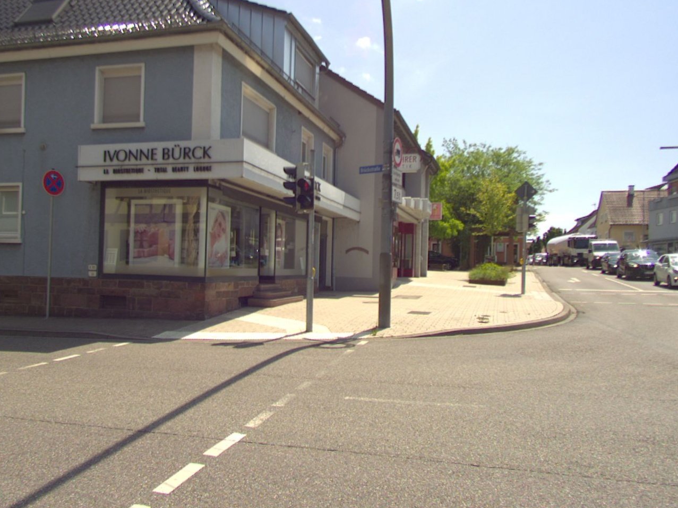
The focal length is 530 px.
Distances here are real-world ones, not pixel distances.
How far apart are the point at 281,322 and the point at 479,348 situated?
4286 mm

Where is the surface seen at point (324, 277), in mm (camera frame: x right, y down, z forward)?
(-625, 898, 20769)

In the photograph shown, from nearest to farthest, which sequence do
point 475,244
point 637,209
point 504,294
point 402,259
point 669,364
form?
point 669,364 < point 504,294 < point 402,259 < point 475,244 < point 637,209

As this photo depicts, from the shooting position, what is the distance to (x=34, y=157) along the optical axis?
12193 millimetres

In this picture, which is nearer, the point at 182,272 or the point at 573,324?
the point at 182,272

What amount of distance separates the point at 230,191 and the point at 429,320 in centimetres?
531

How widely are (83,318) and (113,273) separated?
1.25m

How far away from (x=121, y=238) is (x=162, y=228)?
134 centimetres

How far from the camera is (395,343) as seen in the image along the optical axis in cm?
948

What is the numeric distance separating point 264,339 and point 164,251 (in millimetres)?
4076

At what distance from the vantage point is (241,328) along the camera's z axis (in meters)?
10.6

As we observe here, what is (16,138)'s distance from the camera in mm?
12280

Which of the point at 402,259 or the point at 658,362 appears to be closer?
the point at 658,362

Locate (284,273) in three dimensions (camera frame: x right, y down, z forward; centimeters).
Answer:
(-168, 58, 1601)

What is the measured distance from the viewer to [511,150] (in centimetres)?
4400

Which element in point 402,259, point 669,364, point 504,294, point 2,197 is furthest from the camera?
point 402,259

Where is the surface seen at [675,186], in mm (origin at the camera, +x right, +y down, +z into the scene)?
(35246, -6983, 61548)

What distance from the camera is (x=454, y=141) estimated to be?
45.9m

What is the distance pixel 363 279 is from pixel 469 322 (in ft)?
29.8

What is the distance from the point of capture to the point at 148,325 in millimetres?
10778

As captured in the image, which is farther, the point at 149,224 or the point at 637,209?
the point at 637,209

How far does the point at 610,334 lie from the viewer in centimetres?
1111

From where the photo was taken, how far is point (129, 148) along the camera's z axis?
1119 cm
